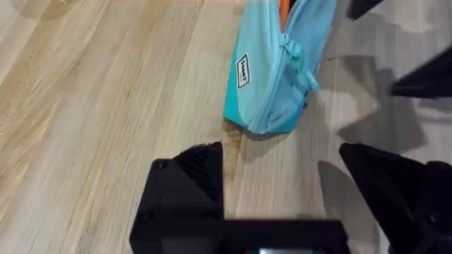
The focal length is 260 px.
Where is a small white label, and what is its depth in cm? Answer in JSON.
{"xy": [241, 70], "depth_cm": 21.9}
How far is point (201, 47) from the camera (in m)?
0.329
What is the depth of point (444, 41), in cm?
30.6
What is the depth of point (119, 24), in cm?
35.5
